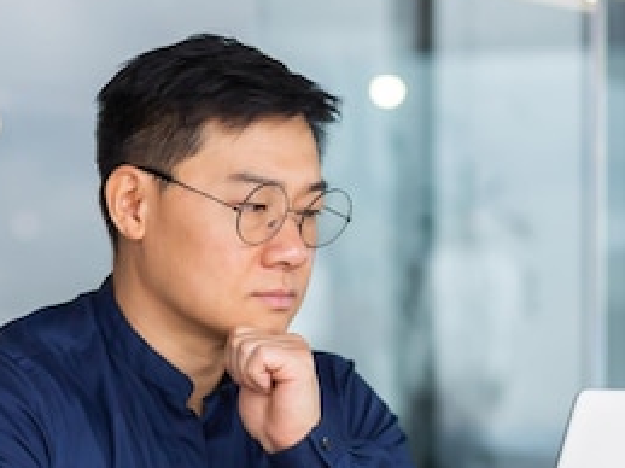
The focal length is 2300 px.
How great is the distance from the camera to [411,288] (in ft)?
17.6

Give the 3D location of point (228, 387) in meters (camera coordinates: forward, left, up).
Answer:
(2.72, 0.10, -0.18)

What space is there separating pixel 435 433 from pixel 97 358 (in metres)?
2.79

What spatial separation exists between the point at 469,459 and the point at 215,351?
8.96ft

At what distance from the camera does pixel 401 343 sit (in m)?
5.36

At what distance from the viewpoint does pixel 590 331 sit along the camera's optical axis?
214 inches

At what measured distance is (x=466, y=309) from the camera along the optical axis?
5.39 m

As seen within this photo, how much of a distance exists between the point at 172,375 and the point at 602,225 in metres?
2.93

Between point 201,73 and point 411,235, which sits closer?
point 201,73

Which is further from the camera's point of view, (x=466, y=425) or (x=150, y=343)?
(x=466, y=425)

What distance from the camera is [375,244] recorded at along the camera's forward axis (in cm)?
537

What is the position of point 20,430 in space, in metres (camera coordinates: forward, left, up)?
(2.47, 0.31, -0.21)

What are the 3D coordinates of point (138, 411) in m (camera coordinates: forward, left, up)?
(2.62, 0.20, -0.20)

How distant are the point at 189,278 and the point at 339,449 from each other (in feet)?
0.88

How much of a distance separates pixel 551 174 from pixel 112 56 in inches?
42.1

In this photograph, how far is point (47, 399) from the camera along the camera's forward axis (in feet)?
8.27

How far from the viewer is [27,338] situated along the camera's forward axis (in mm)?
2626

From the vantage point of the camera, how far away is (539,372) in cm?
540

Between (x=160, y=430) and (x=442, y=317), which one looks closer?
(x=160, y=430)

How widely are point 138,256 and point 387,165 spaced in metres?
2.70

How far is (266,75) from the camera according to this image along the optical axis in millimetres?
2721
